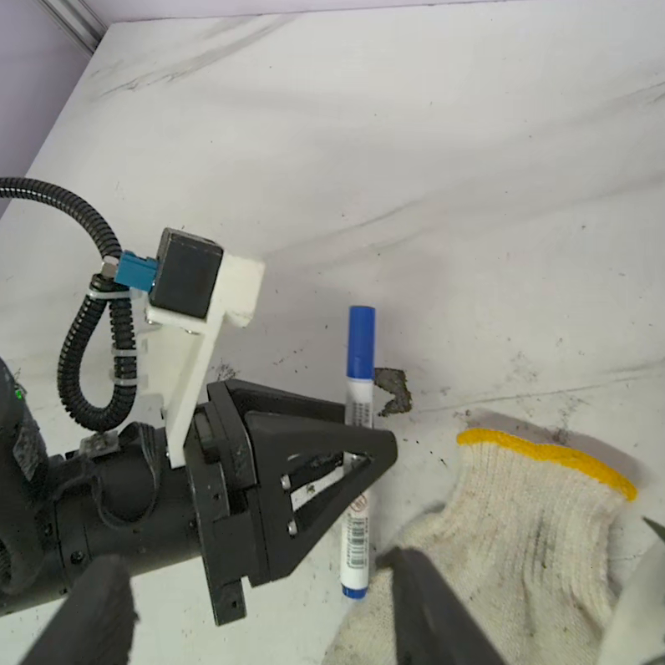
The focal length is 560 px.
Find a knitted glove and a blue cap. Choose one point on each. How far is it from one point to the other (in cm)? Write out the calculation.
Knitted glove: pixel (515, 541), depth: about 26.0 cm
Blue cap: pixel (358, 353), depth: about 29.4 cm
Offset in the image plane: about 10.1 cm
Depth offset = 29.4 - 26.0 = 3.4 cm
Total distance = sqrt(offset in the image plane^2 + depth offset^2) = sqrt(10.1^2 + 3.4^2) = 10.7 cm
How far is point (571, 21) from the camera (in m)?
0.365
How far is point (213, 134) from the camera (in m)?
0.517
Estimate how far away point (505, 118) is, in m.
0.363
